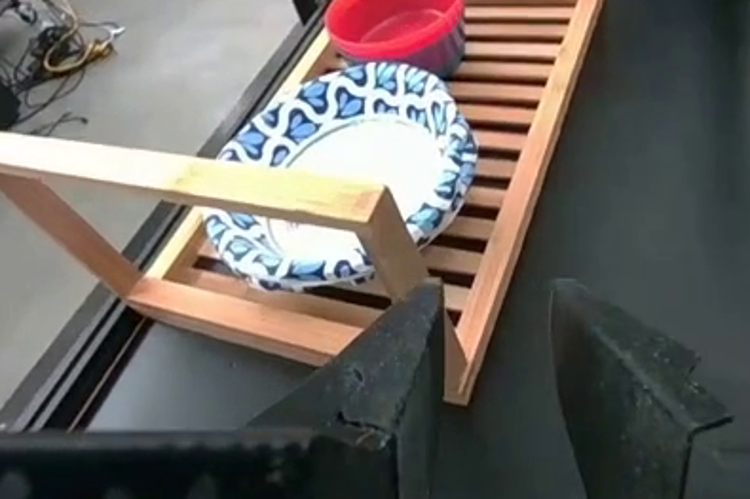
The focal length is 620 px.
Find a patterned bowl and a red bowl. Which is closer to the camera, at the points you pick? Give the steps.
Patterned bowl: at (371, 124), depth ≈ 46.1 cm
Red bowl: at (392, 19), depth ≈ 56.2 cm
Compare the depths: 46.1 < 56.2
Closer to the camera: patterned bowl
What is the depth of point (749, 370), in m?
0.319
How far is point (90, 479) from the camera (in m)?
0.036
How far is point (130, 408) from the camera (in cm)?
39.7
